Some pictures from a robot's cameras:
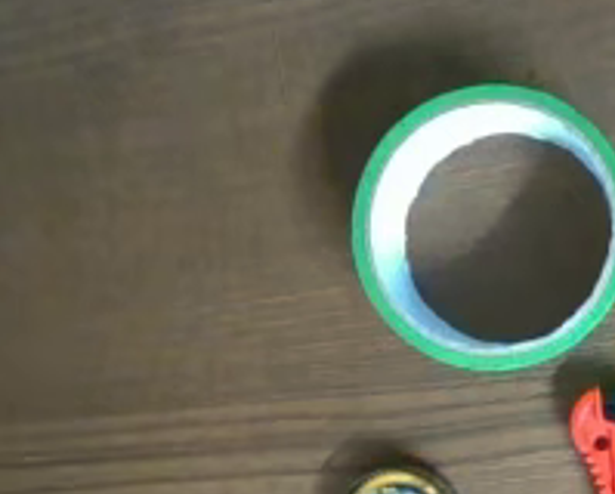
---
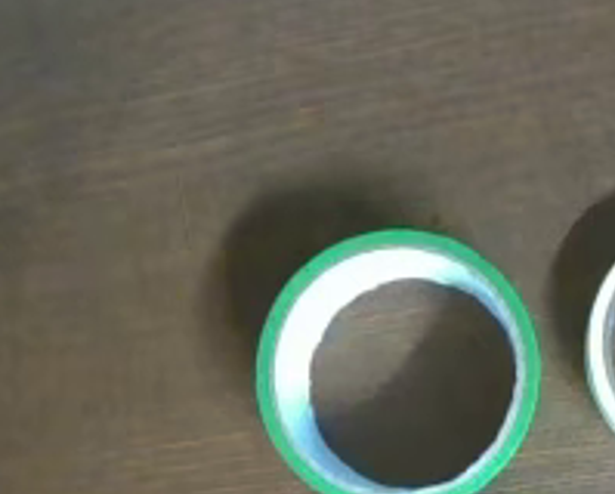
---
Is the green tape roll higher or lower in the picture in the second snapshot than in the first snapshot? lower
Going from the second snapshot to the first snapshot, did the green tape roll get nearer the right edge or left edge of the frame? right edge
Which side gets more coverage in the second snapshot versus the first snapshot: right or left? right
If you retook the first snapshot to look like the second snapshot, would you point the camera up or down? up
